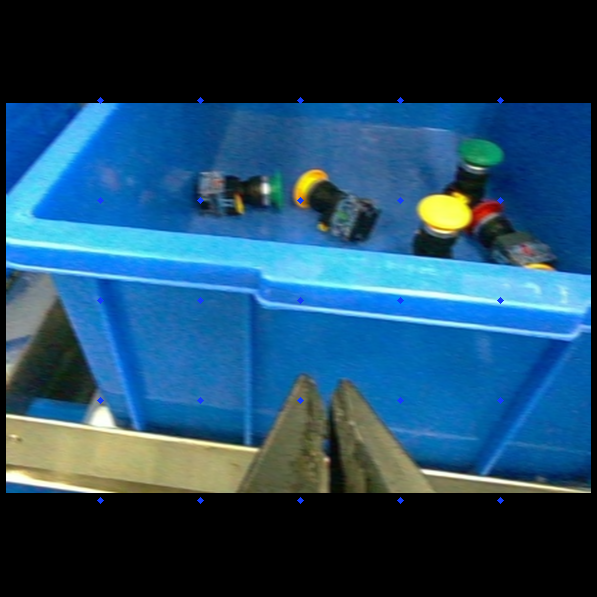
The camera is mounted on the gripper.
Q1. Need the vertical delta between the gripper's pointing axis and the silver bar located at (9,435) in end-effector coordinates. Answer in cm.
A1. Down by 16.5cm

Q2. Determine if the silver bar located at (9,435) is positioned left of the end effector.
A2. Yep

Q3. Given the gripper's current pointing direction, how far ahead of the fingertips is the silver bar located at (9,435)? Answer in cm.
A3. 14.3cm

